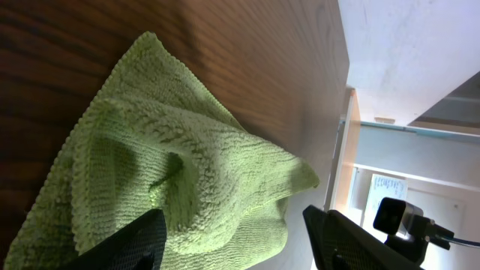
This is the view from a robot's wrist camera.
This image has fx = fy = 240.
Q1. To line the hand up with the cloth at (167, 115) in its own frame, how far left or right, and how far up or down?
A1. 2.8 cm to the left and 3.8 cm up

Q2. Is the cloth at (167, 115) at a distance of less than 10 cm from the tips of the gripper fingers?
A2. yep

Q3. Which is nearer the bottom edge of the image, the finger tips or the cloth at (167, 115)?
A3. the finger tips

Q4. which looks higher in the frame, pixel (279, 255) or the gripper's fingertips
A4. the gripper's fingertips

